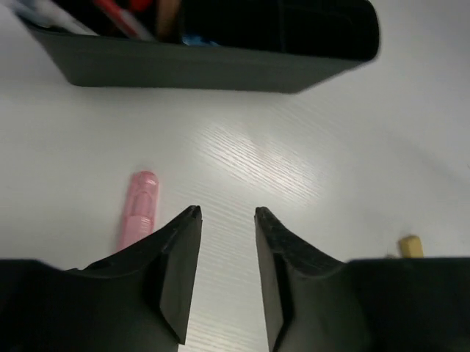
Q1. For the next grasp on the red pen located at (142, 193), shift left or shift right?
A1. Left.

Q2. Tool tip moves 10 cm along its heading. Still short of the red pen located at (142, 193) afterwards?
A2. No.

